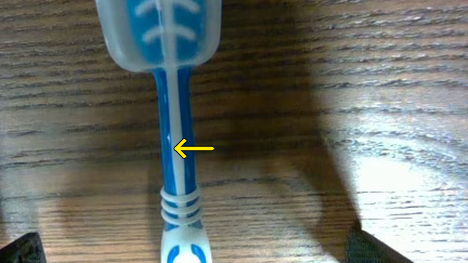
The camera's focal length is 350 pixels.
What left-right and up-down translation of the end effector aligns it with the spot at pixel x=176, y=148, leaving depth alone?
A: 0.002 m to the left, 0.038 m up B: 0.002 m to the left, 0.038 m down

A

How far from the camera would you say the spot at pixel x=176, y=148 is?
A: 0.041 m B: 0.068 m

B

